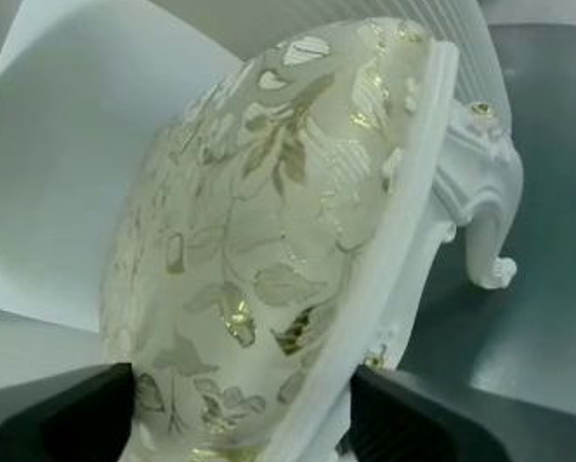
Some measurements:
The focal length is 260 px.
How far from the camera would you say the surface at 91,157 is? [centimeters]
40.5 cm

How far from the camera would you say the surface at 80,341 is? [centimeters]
26.5 cm

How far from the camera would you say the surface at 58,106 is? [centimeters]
34.0 cm

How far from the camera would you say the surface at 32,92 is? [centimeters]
30.2 cm

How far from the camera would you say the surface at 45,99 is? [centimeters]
32.2 cm

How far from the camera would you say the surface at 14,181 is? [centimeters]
32.8 cm

